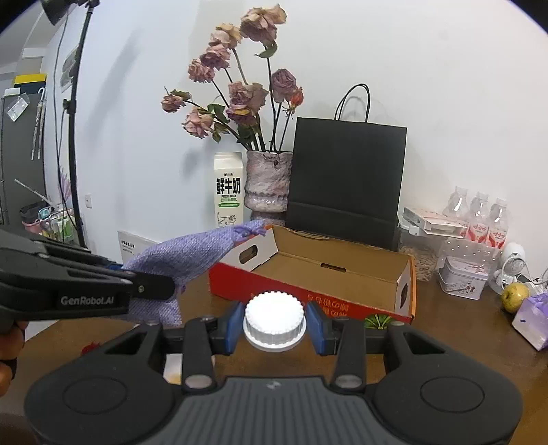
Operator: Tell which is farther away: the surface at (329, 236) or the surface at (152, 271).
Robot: surface at (329, 236)
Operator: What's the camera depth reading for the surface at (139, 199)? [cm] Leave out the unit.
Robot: 100.8
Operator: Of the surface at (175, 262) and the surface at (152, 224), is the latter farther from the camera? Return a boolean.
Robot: True
